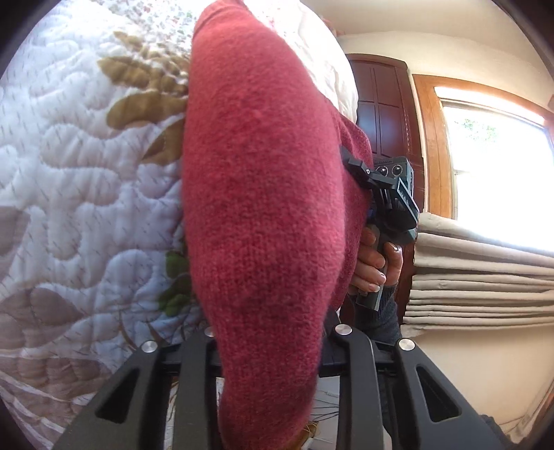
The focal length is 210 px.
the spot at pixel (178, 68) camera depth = 9.9 centimetres
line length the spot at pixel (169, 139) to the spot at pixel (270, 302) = 9.8 centimetres
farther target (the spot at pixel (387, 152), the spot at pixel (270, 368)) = the spot at pixel (387, 152)
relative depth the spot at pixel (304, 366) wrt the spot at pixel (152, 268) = -2.7 centimetres
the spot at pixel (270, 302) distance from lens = 6.7 centimetres
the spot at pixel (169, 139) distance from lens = 9.7 centimetres
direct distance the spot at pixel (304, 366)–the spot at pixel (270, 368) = 1.3 centimetres
